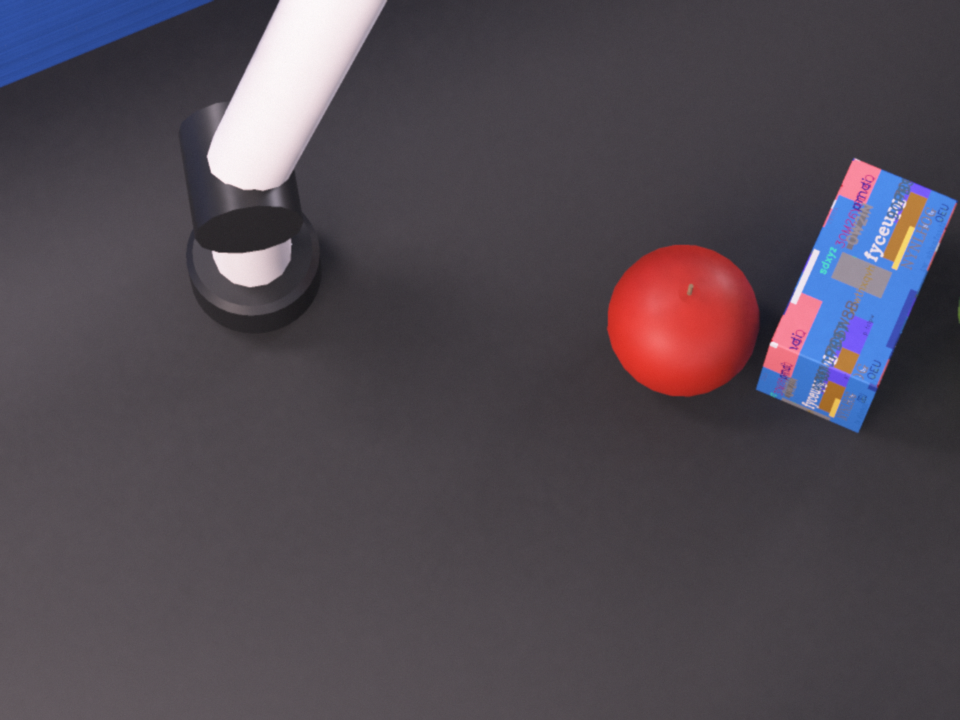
- the box max extent: 0.5 ft.
- the box grasp width: 0.2 ft.
